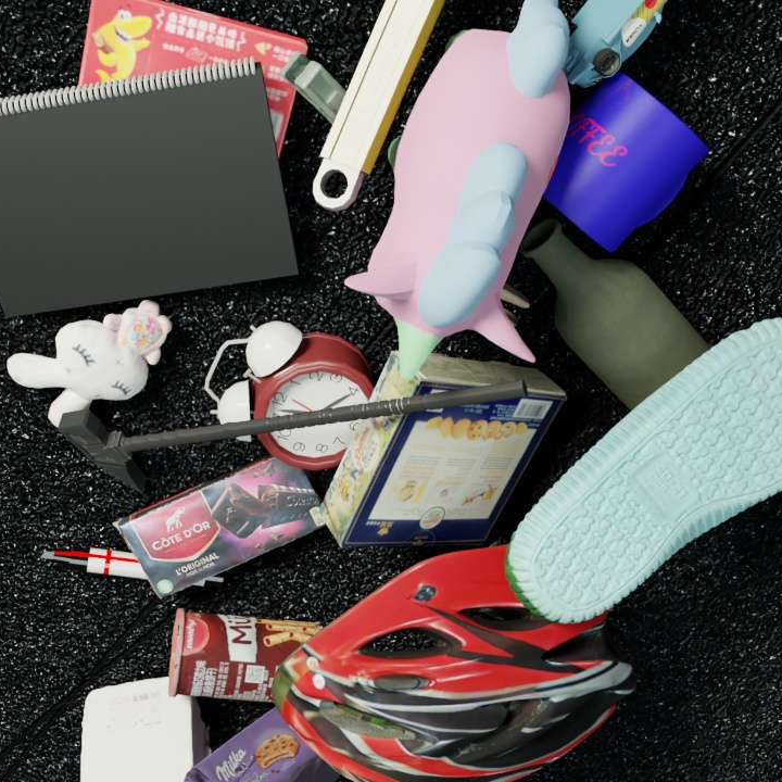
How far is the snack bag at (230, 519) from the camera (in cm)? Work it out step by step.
Endpoints: (138, 559), (312, 484)
Actual span ≈ 14.8 cm
Span in pixels = √((312 − 138)² + (559 − 484)²) = 189 px
Focal length ≈ 1000 px
Depth = focal length × actual span / span in pixels = 1000 × 14.8 / 189 = 78.3 cm
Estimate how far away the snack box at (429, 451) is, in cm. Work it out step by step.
Endpoints: (328, 528), (564, 392)
Actual span ≈ 19.9 cm
Span in pixels = √((564 − 328)² + (528 − 392)²) = 272 px
Depth = focal length × actual span / span in pixels = 1000 × 19.9 / 272 = 73.2 cm
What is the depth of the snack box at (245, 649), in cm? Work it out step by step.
Endpoints: (175, 613), (322, 627)
Actual span ≈ 12.2 cm
Span in pixels = √((322 − 175)² + (627 − 613)²) = 148 px
Depth = focal length × actual span / span in pixels = 1000 × 12.2 / 148 = 82.4 cm
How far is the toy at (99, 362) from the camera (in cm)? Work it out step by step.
Endpoints: (15, 382), (172, 325)
Actual span ≈ 11.8 cm
Span in pixels = √((172 − 15)² + (382 − 325)²) = 167 px
Depth = focal length × actual span / span in pixels = 1000 × 11.8 / 167 = 70.7 cm
